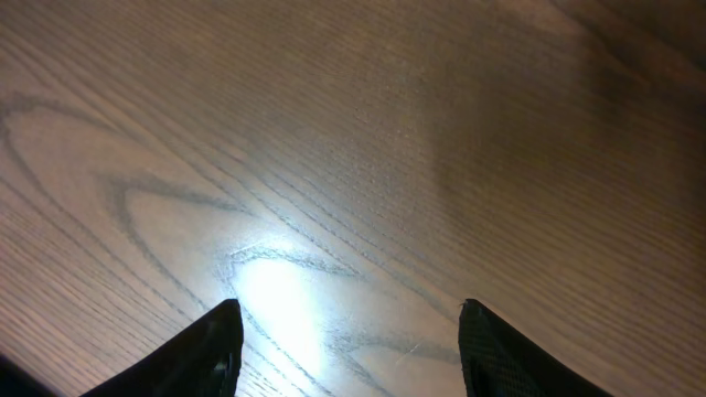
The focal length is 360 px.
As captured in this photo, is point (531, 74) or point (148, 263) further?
point (148, 263)

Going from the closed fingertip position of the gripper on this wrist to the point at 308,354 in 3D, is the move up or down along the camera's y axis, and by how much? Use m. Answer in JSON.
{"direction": "down", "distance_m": 0.069}

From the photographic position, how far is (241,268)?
0.240 metres

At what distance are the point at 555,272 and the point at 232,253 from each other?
0.666 feet

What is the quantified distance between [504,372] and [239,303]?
8.03 inches

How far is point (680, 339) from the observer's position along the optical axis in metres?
0.202

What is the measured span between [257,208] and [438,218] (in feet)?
0.381

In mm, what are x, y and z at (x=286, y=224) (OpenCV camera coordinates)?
(-41, 18, 233)

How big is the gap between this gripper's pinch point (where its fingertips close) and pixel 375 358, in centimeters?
15.2

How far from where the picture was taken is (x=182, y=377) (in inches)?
2.47

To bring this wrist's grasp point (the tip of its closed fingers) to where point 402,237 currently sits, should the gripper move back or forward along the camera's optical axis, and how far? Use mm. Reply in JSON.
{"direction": "forward", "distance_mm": 128}

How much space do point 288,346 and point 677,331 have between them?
232mm

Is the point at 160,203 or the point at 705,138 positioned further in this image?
the point at 160,203

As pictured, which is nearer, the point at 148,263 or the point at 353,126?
the point at 353,126

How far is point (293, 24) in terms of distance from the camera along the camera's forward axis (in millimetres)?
226

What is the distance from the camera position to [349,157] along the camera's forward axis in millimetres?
225

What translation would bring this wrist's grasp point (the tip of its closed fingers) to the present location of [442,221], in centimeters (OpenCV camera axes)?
(5.7, -2.0, 12.4)

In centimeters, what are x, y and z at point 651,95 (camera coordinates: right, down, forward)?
(16.9, -5.7, 19.8)

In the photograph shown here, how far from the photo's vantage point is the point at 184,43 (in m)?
0.237

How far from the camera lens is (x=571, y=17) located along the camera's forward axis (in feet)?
0.663

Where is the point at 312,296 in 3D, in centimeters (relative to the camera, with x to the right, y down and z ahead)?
(-2.4, 6.5, 23.3)

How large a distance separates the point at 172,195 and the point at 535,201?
23.3cm

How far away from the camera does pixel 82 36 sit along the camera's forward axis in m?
0.249

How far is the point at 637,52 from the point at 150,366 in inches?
10.34

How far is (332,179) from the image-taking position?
22.7cm
